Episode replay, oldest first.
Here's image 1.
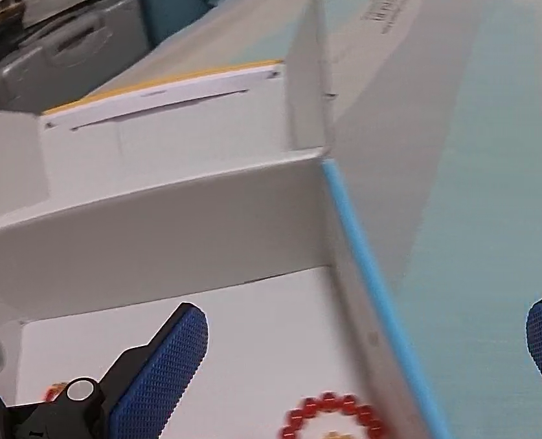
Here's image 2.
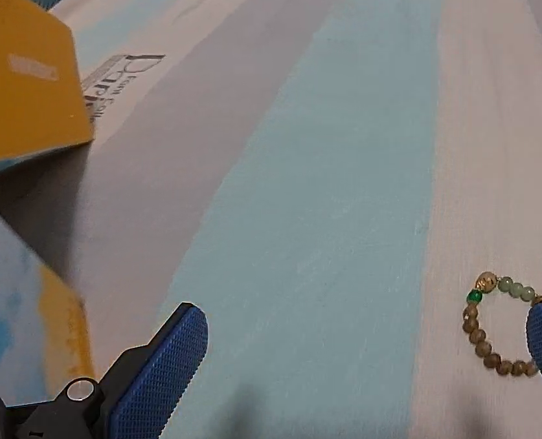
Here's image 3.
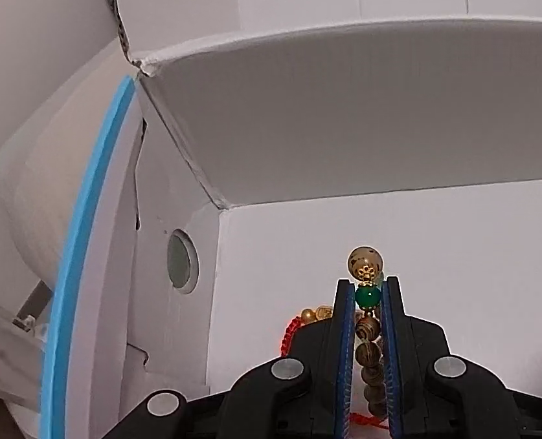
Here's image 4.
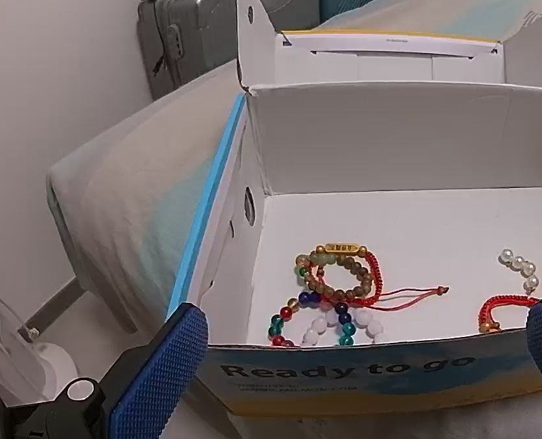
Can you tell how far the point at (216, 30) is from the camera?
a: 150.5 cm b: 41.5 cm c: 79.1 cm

c

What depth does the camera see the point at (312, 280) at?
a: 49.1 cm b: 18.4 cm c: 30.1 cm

c

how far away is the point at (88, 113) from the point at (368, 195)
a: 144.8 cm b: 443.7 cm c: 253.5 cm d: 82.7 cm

d

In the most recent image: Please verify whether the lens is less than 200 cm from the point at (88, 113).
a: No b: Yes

b

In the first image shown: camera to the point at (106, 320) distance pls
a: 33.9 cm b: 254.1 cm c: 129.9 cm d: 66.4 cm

a

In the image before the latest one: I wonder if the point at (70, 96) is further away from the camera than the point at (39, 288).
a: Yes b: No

b

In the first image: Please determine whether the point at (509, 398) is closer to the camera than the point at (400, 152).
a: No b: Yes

b

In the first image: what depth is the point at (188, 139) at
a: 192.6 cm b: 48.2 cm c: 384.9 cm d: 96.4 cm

b

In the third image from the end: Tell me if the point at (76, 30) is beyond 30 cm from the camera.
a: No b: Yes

b

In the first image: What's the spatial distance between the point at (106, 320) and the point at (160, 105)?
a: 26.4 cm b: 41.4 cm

a

